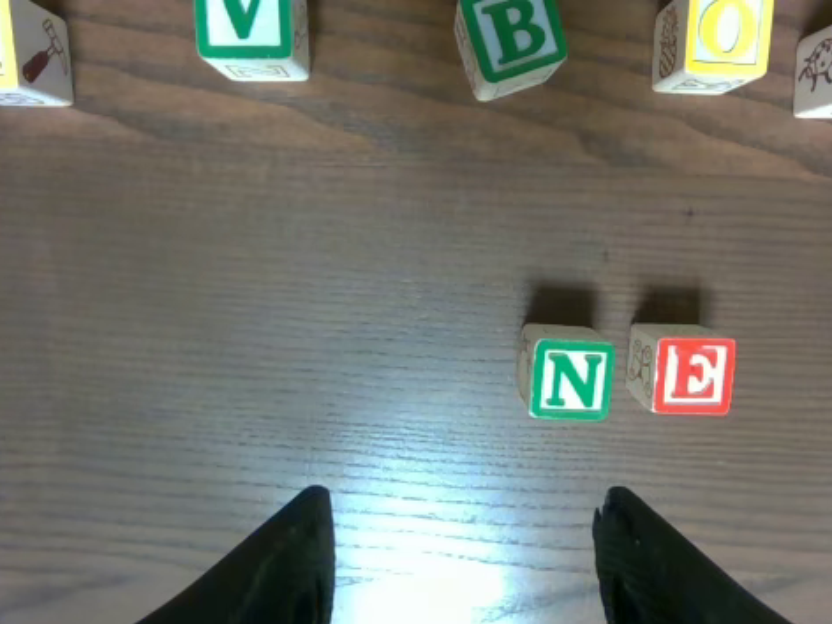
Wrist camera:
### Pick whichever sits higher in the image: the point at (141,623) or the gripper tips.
the gripper tips

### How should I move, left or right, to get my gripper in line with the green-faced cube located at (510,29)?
right

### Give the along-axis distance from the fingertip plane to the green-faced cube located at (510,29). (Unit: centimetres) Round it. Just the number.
14

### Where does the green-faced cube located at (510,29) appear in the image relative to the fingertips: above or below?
above

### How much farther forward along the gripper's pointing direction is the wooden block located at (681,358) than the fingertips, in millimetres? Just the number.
113

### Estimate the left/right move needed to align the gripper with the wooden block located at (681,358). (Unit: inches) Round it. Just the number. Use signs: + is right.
3

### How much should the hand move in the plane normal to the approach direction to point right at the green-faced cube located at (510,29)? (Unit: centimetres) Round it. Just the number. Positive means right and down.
2, -7

